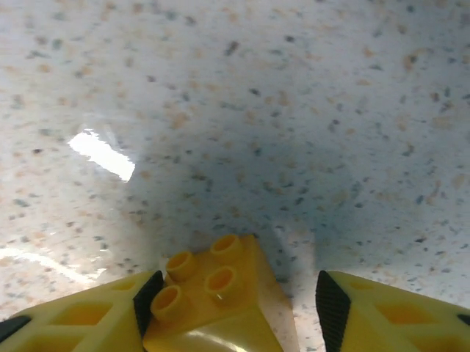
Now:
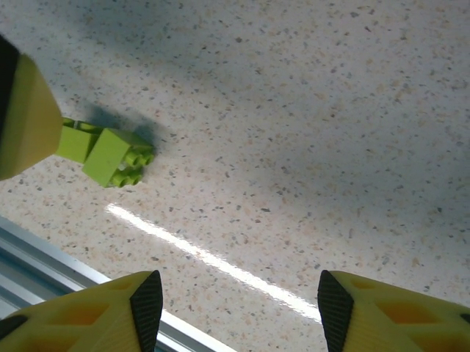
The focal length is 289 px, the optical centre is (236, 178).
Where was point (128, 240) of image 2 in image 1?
out of view
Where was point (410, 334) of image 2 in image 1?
on the gripper
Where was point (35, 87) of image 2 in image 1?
moved
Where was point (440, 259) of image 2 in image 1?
out of view
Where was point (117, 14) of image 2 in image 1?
[256, 126]
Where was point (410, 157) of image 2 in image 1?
out of view
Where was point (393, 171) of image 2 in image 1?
out of view
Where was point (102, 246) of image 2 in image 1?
out of view
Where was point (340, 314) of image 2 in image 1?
on the gripper
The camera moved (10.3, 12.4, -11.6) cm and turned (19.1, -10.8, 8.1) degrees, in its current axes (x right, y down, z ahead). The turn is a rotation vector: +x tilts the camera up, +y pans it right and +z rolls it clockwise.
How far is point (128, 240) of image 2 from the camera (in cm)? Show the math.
Same point in image 1: out of view, so can't triangulate
Depth ~ 20.4 cm
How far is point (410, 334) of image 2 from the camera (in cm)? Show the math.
Same point in image 1: it moves with the camera, so can't triangulate
Depth ~ 5.6 cm
